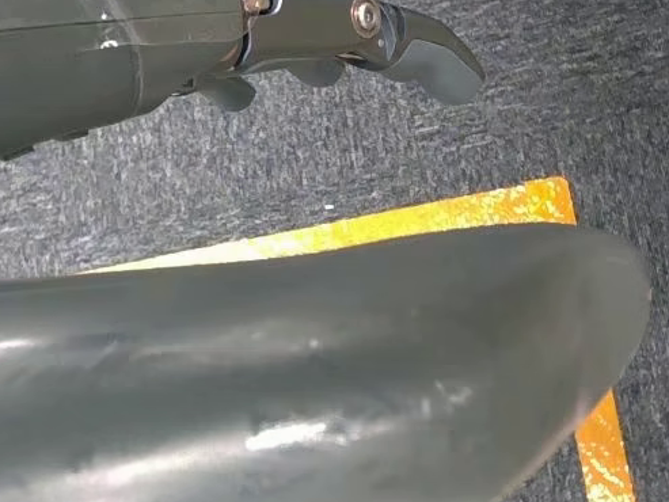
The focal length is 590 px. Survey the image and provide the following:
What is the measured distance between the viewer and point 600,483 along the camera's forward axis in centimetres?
62.6

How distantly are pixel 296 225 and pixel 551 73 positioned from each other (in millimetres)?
345

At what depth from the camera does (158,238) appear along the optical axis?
780 mm

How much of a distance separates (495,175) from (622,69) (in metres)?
0.177

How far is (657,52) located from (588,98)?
85mm

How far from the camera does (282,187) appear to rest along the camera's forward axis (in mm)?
741

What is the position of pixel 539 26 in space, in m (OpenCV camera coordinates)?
(0.236, -0.259, 0.679)

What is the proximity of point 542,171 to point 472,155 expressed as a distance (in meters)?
0.078

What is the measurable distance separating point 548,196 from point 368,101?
0.240 meters

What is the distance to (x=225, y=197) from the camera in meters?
0.761

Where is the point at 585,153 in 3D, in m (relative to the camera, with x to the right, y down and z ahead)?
(0.276, -0.107, 0.655)

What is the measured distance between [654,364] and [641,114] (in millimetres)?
267

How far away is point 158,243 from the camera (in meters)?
0.780

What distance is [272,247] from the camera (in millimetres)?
738

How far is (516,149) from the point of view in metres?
0.674

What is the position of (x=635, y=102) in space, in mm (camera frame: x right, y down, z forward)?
(328, -162, 646)

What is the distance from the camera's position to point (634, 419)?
2.044ft

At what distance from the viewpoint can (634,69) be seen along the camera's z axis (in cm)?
65.0
